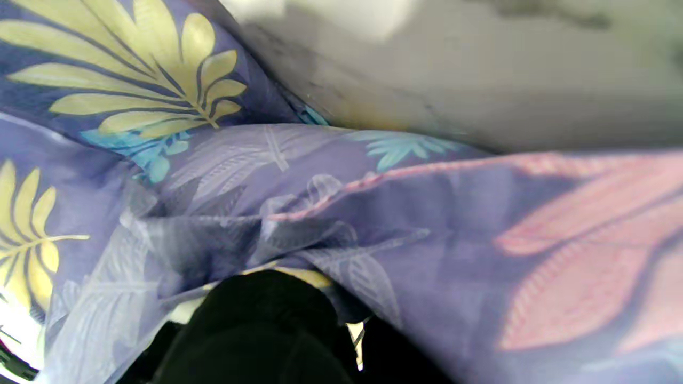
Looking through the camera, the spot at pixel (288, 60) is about 12.2 centimetres away.
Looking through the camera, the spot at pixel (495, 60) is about 6.5 centimetres away.
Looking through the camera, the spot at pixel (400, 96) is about 9.8 centimetres away.
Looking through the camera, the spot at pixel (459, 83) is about 7.8 centimetres away.
